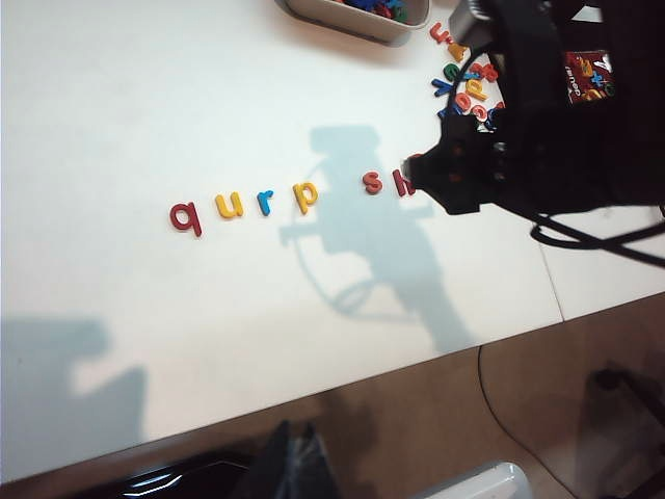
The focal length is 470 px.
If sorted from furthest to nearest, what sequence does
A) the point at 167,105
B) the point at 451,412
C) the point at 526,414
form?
the point at 526,414, the point at 451,412, the point at 167,105

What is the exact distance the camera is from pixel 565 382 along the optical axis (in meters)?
1.568

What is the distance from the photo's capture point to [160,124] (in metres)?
0.447

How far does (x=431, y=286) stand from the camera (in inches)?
20.71

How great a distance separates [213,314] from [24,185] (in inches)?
7.28

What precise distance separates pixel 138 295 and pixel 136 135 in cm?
14.9

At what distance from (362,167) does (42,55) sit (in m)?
0.319

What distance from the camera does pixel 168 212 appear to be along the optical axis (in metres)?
0.429

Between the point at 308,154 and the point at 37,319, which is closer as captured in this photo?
the point at 37,319

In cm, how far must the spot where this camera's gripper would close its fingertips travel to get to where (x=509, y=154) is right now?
22.5

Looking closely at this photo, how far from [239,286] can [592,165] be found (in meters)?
0.307

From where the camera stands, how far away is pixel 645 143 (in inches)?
8.23

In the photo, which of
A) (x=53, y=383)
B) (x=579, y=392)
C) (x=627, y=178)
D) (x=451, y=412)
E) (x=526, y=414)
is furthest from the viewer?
(x=579, y=392)

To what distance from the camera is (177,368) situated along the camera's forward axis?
398 millimetres

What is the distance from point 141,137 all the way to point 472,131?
30.5 centimetres

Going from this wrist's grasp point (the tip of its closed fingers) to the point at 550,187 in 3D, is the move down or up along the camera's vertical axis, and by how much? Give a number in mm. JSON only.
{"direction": "up", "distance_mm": 72}

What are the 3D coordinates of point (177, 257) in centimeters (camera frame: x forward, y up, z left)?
(42.1, -0.6, 14.6)

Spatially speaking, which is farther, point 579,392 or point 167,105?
point 579,392

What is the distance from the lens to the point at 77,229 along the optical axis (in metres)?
0.395

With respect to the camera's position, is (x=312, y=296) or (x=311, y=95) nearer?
(x=312, y=296)

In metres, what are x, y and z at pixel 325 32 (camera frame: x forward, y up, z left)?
(0.558, 0.257, 0.019)

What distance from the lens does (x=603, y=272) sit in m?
0.647

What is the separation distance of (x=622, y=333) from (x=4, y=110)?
1933 mm

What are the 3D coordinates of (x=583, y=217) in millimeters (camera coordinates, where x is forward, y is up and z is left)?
(661, 46, -337)

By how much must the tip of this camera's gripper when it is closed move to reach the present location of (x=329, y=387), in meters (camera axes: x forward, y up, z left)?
(0.353, -0.092, 0.002)

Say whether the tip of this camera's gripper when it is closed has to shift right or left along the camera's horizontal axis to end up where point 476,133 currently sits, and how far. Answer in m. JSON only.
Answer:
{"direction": "right", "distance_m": 0.090}

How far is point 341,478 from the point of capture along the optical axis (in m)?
1.179
